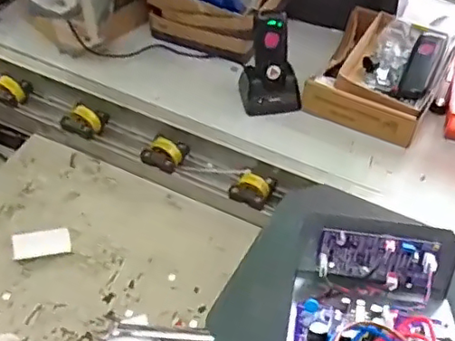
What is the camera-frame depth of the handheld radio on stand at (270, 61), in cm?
83.5
